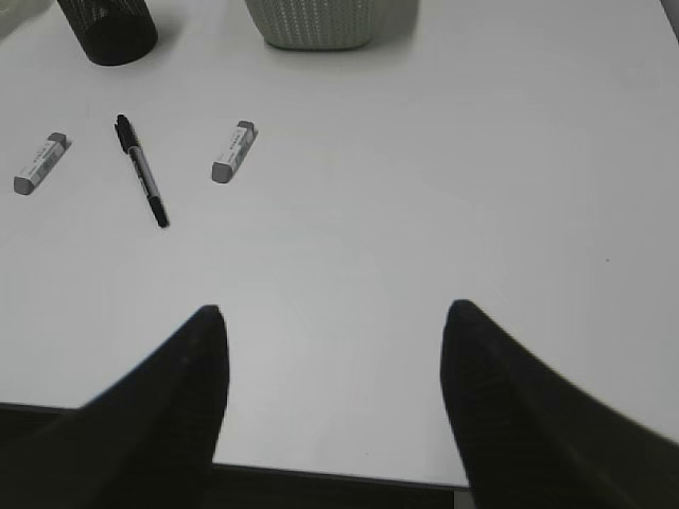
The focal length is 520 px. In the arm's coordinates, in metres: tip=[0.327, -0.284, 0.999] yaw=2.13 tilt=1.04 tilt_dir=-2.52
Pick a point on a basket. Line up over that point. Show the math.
Basket: pixel (313, 21)
Spot straight below the gripper: (371, 500)
Error right in the picture: about -0.032 m
Error up in the picture: about 0.396 m
Picture right, in the arm's axes = (cos(yaw), sin(yaw)) = (cos(2.13), sin(2.13)) = (-0.531, 0.848)
Picture up, in the arm's axes = (-sin(yaw), cos(yaw)) = (-0.848, -0.531)
Move = error right * picture right + error up * picture up = -0.032 * (-0.531, 0.848) + 0.396 * (-0.848, -0.531) = (-0.319, -0.237) m
New position = tip + move = (0.327, -0.284) + (-0.319, -0.237) = (0.008, -0.521) m
Distance to move = sqrt((-0.319)^2 + (-0.237)^2) = 0.397 m
Lined up already (within 0.02 m)? 0.397 >= 0.02, so no
